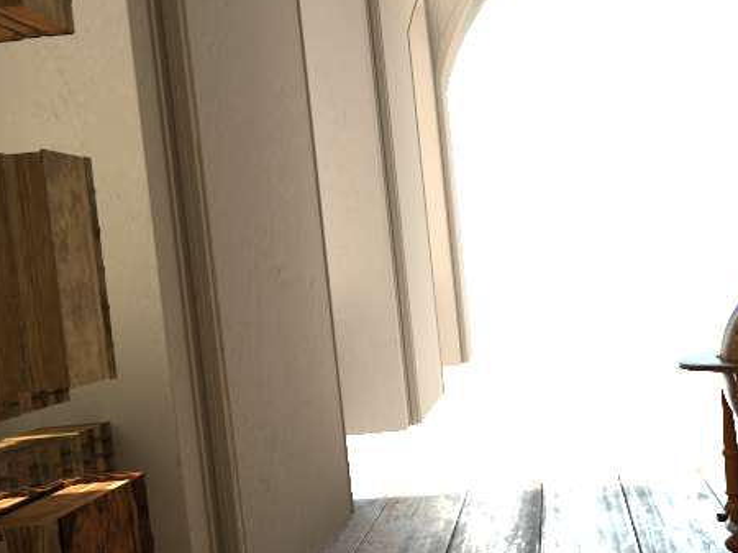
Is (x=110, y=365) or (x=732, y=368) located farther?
(x=732, y=368)

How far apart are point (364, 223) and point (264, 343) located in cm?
651

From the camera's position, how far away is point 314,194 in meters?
9.11

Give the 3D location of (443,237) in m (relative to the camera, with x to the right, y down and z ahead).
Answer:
(1.10, -0.57, 21.39)

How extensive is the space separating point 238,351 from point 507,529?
2281mm

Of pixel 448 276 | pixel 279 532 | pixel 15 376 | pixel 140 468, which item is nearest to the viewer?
pixel 15 376

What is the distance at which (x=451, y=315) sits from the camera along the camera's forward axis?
70.2 feet

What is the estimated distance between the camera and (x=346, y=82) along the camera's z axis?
13596mm

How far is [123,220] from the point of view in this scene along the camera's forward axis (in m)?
5.78

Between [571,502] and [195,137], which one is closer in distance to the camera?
[195,137]

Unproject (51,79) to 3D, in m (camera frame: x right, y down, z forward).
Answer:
(-1.20, -0.74, 5.80)

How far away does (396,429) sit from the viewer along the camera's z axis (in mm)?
13587

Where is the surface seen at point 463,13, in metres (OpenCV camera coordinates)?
(1.41, -3.86, 21.77)

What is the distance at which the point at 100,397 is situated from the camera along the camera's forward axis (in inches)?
228

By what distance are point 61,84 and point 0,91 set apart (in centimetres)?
24

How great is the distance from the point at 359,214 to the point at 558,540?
644 cm

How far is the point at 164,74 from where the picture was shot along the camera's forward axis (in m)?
6.17

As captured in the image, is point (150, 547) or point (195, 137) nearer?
point (150, 547)

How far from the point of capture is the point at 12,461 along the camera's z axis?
4773 mm

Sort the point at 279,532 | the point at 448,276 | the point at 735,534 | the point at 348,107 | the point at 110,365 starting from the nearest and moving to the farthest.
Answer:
the point at 110,365, the point at 735,534, the point at 279,532, the point at 348,107, the point at 448,276

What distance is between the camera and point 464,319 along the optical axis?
22.2 meters

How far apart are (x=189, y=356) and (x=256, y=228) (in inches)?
52.8

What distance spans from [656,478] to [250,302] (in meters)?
3.56
